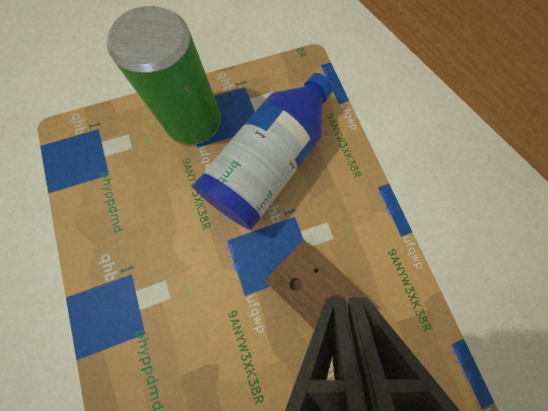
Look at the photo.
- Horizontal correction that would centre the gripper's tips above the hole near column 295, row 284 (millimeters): 25
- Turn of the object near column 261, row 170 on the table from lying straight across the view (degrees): 54
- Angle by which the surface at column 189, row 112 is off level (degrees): 90
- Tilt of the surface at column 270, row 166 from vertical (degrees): 52
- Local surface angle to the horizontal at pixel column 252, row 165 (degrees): 15
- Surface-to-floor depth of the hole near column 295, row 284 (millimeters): 9
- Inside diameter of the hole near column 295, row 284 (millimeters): 13
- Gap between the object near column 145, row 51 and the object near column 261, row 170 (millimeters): 40
